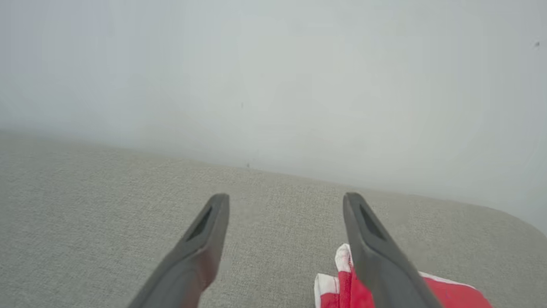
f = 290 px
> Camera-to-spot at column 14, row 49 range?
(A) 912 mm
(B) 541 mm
(B) 541 mm
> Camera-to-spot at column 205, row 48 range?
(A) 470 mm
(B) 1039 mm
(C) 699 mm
(A) 470 mm
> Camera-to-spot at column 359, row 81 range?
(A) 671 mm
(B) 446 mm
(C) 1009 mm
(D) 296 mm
(B) 446 mm
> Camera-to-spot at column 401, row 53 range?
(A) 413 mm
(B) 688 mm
(A) 413 mm
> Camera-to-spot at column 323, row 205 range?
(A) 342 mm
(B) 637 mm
(A) 342 mm
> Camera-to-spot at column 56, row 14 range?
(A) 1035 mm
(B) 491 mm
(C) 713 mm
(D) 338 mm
(B) 491 mm
